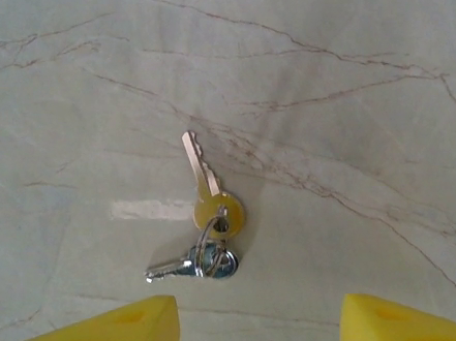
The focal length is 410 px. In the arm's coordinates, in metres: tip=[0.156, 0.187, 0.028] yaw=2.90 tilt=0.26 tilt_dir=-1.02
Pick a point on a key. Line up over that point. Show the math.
Key: pixel (213, 197)
Going straight down, the gripper lands at: (271, 269)
Offset right in the picture ≈ -0.015 m
Offset up in the picture ≈ 0.021 m
Picture right, in the arm's axes = (cos(yaw), sin(yaw)) = (cos(2.90), sin(2.90)) = (-0.971, 0.239)
Picture up, in the arm's axes = (-sin(yaw), cos(yaw)) = (-0.239, -0.971)
Move = offset right · picture right + offset up · picture up = -0.015 · (-0.971, 0.239) + 0.021 · (-0.239, -0.971) = (0.010, -0.024) m
Goal = tip + move = (0.156, 0.187) + (0.010, -0.024) = (0.166, 0.163) m
Distance to move = √(0.010² + (-0.024)²) = 0.026 m
Lined up already (within 0.02 m)? 0.026 ≥ 0.02, so no
